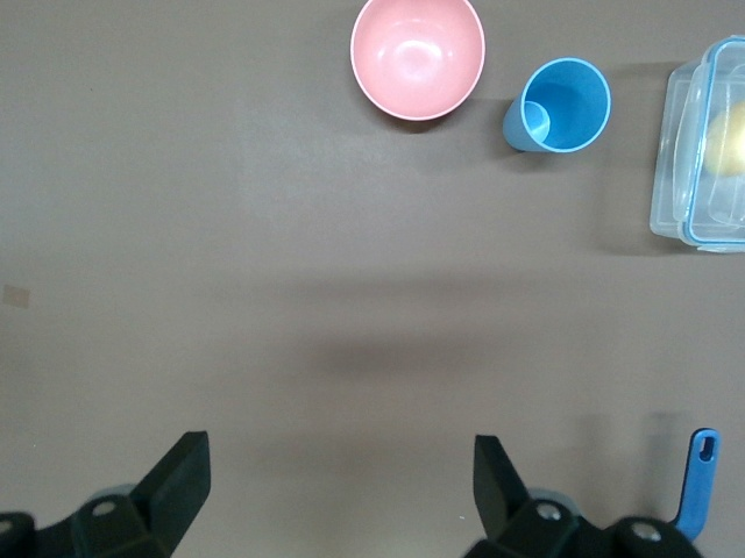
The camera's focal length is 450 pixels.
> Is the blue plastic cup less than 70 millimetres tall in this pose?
no
